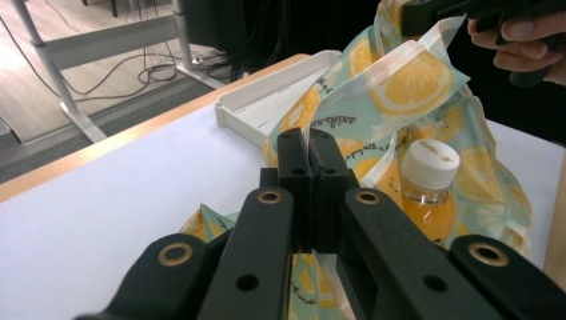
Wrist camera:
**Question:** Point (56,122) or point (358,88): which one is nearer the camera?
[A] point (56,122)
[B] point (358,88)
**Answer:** [B] point (358,88)

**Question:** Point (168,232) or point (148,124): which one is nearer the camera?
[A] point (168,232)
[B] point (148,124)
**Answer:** [A] point (168,232)

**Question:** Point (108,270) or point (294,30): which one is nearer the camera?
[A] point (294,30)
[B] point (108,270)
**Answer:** [B] point (108,270)

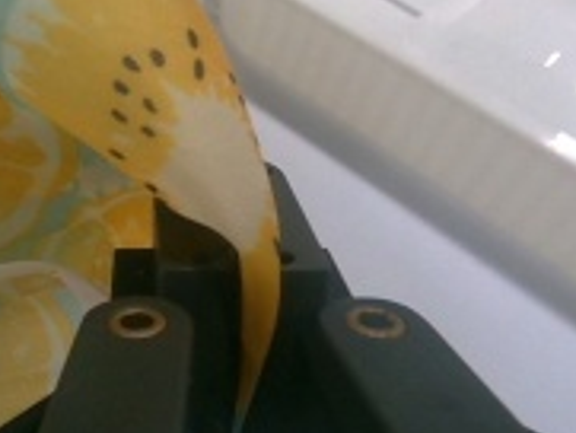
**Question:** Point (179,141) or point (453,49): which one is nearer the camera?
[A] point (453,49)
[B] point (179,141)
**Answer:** [B] point (179,141)

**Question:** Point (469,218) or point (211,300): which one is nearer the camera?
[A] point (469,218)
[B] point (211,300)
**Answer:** [B] point (211,300)

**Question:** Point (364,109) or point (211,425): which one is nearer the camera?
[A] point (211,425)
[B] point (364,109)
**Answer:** [A] point (211,425)

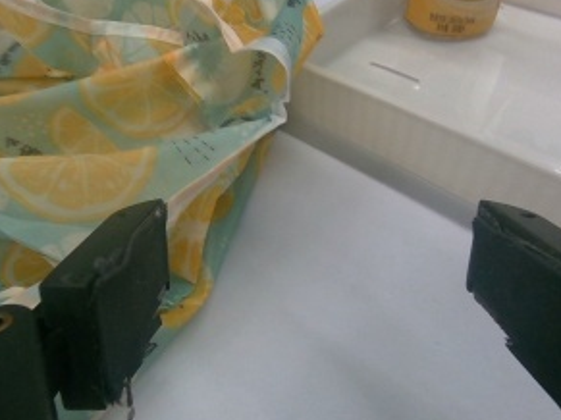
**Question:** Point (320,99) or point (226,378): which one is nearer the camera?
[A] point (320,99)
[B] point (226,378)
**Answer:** [B] point (226,378)

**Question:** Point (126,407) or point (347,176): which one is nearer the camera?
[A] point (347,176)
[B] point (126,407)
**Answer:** [B] point (126,407)

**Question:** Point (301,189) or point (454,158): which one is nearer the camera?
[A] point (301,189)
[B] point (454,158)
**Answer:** [B] point (454,158)

